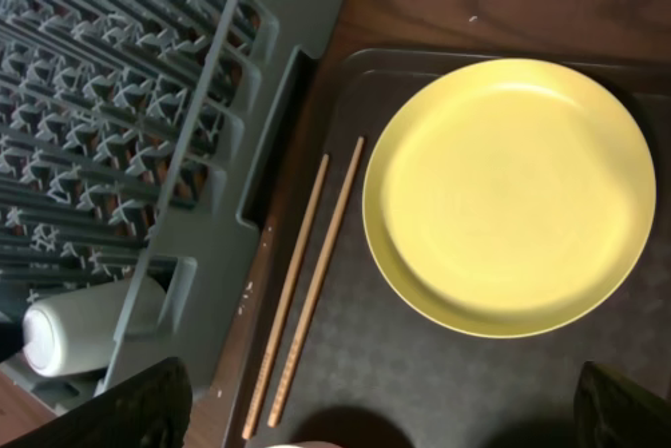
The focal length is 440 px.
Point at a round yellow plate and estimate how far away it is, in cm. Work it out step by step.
Position in the image: (509, 186)
Opposite edges: (364, 198), (654, 198)
Size in pixels = 654 - 364 = 290 px
True size ≈ 18.8 cm
Distance from the camera = focal length × true size / size in pixels = 440 × 18.8 / 290 = 28.5 cm
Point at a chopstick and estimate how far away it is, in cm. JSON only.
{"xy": [288, 376], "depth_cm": 34.4}
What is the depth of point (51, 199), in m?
0.458
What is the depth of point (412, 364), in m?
0.312
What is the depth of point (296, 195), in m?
0.365
